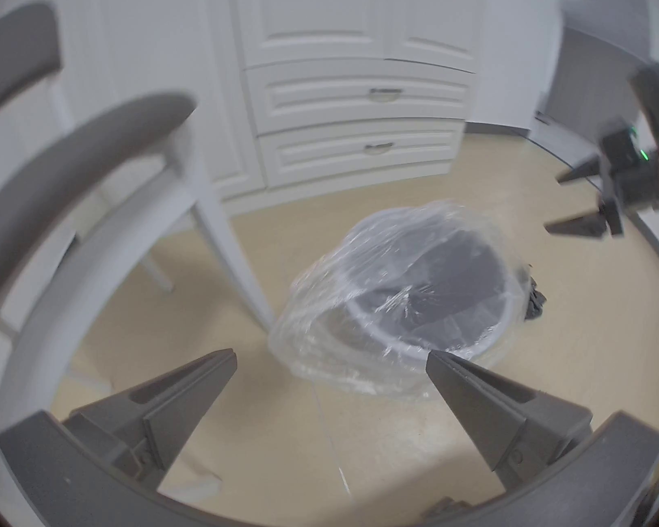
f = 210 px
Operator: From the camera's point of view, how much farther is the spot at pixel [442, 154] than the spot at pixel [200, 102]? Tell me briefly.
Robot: Around 34.3 cm deeper.
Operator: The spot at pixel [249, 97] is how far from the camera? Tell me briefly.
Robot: Estimated at 42.9 cm.
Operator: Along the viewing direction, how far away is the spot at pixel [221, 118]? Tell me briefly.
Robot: Close to 45.0 cm.
